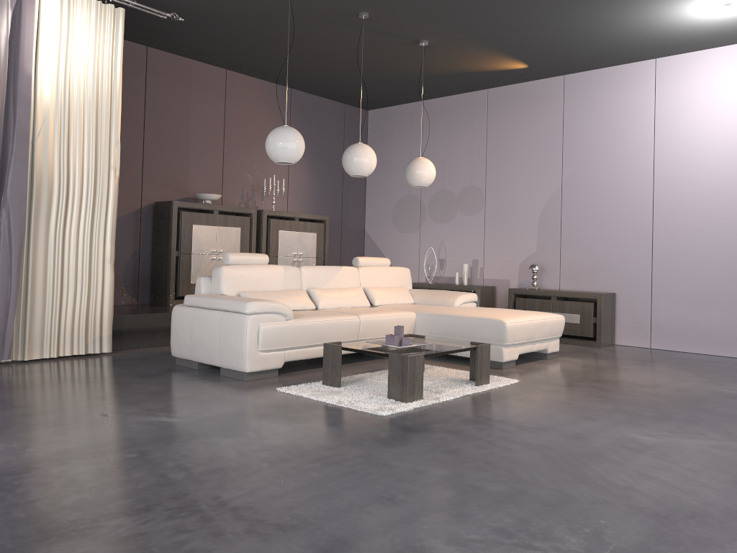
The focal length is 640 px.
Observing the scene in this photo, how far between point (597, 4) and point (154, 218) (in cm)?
471

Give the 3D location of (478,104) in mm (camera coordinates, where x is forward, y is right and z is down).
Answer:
(8027, 1391, -1765)

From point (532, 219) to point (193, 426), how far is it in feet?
17.5

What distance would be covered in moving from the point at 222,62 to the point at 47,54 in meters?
2.54

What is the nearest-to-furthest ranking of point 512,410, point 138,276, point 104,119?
1. point 512,410
2. point 104,119
3. point 138,276

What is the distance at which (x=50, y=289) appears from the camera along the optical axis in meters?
4.85

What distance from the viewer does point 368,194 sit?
921 centimetres

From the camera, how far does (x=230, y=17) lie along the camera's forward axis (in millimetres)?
5812

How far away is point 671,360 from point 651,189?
1.83 metres

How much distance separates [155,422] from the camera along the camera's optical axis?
3138 mm

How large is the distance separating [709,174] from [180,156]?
5457 mm

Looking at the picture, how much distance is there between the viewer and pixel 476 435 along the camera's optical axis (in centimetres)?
305

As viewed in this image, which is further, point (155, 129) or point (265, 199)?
point (265, 199)

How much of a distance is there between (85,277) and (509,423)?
3.51 metres

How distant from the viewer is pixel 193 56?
22.9 feet

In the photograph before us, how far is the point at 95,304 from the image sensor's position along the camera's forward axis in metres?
5.11

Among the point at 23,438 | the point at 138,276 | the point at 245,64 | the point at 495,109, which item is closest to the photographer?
the point at 23,438

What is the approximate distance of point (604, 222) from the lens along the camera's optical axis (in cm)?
691

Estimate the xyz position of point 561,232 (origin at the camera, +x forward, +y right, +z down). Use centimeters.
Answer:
(723, 219, -14)

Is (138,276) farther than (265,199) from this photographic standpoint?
No

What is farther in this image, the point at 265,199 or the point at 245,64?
the point at 265,199

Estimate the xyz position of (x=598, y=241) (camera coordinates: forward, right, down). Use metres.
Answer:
(6.94, 2.51, -0.04)

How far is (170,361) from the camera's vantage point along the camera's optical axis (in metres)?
4.95
